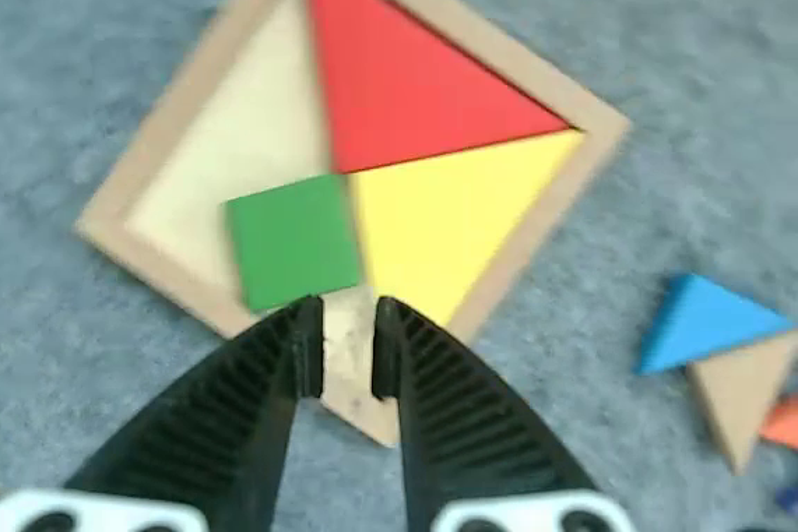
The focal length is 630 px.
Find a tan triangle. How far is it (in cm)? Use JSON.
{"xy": [742, 390], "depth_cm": 18.2}
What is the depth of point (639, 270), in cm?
19.2
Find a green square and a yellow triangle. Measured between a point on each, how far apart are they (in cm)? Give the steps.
Green square: pixel (296, 240), depth ~ 18.6 cm
Yellow triangle: pixel (456, 231), depth ~ 18.6 cm
Offset across the image ~ 4.7 cm
Depth offset = 18.6 - 18.6 = 0.0 cm
Distance = sqrt(offset across the image**2 + depth offset**2) = sqrt(4.7**2 + 0.0**2) = 4.7 cm
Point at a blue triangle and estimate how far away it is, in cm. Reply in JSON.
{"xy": [703, 314], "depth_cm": 18.3}
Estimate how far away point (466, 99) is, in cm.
18.5
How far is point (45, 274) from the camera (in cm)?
20.2
